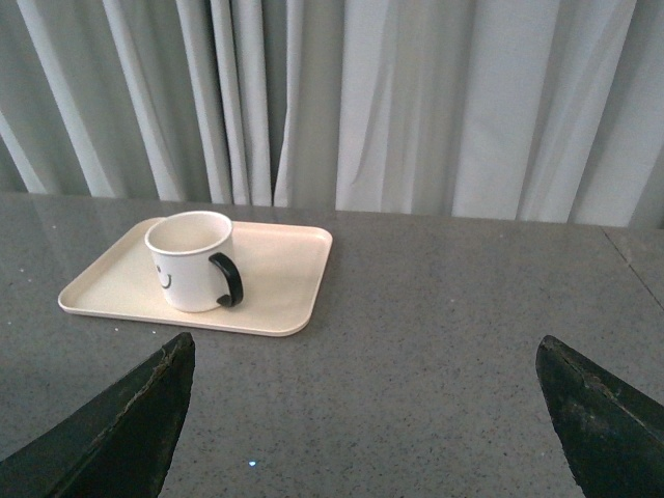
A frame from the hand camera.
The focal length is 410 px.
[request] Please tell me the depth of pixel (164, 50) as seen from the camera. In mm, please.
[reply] 623 mm
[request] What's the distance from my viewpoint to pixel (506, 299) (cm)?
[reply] 49.1 cm
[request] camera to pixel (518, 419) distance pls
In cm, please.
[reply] 35.4 cm
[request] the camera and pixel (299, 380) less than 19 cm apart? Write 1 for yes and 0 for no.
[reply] 0
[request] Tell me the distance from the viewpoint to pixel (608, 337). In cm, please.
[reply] 43.6 cm
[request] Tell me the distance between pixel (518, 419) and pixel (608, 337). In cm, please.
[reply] 16.6 cm
